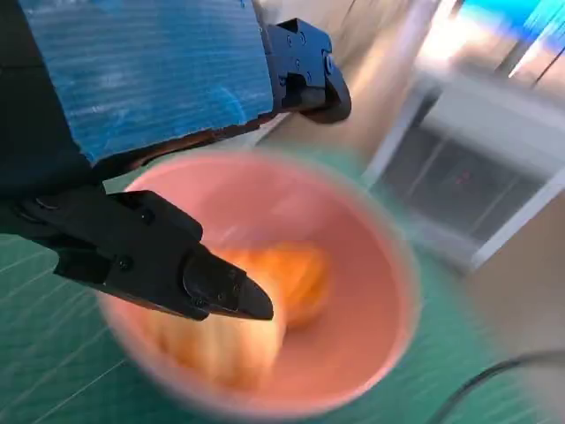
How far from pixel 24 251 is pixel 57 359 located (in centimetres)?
10.6

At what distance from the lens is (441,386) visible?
0.305 m

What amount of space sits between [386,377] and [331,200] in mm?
161

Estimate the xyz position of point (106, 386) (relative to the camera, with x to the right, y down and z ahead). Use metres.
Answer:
(-0.117, 0.115, 0.229)

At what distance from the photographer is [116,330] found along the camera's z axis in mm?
260

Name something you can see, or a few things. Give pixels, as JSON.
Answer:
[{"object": "bowl", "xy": [371, 275]}, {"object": "bread", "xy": [291, 283]}]

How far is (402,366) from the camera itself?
1.018ft

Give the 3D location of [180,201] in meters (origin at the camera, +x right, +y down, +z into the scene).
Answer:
(-0.076, -0.009, 0.262)

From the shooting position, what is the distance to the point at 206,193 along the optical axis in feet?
0.909

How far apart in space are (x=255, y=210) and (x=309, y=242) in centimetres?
5.5

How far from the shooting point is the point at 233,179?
0.942ft

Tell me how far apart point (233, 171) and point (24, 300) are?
0.604 ft

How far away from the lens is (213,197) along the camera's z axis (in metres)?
0.282

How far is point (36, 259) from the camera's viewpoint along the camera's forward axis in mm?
284

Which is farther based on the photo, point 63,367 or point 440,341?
point 440,341

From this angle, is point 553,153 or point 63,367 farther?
point 553,153

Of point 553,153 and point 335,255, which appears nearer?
point 335,255

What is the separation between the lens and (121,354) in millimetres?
248
